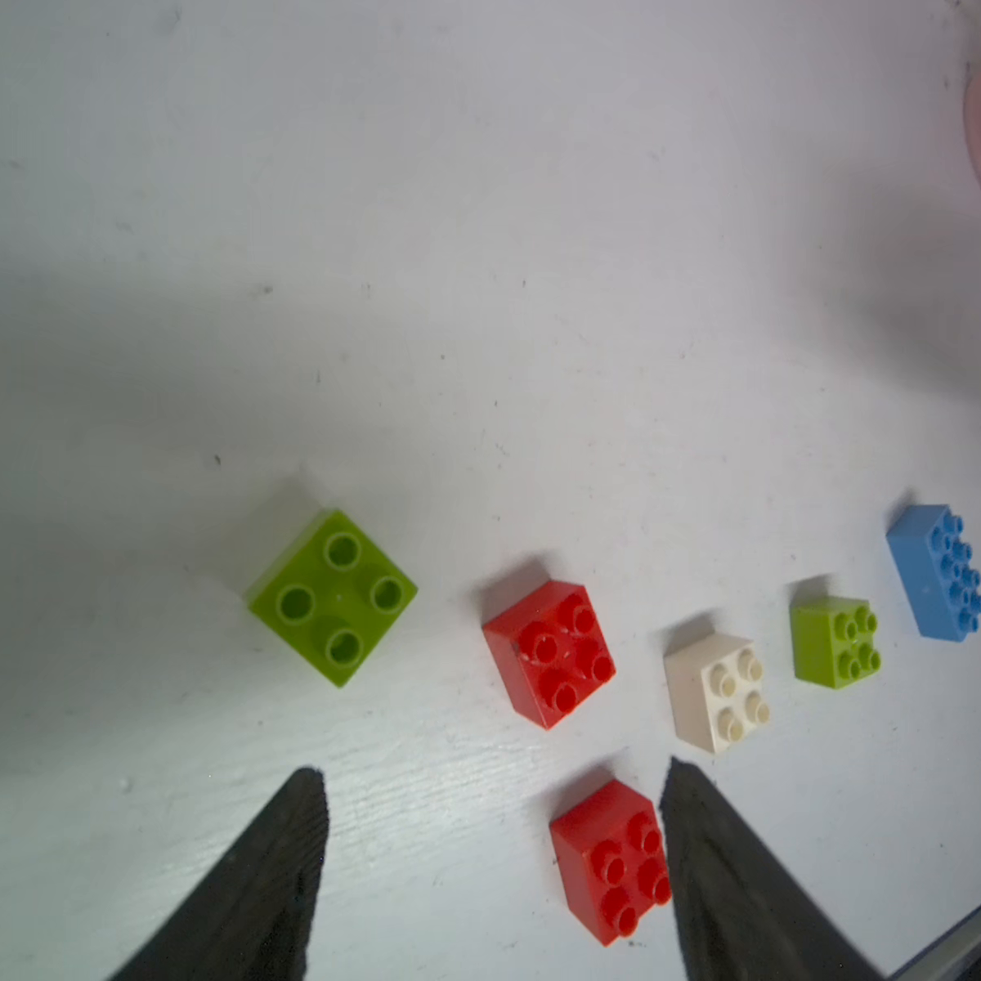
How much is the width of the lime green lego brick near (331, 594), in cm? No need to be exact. approx. 3 cm
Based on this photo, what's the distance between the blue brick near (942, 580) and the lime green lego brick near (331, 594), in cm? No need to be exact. approx. 30 cm
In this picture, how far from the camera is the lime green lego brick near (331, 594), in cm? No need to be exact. approx. 14 cm
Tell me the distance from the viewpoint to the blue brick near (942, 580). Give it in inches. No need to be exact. approx. 11 in
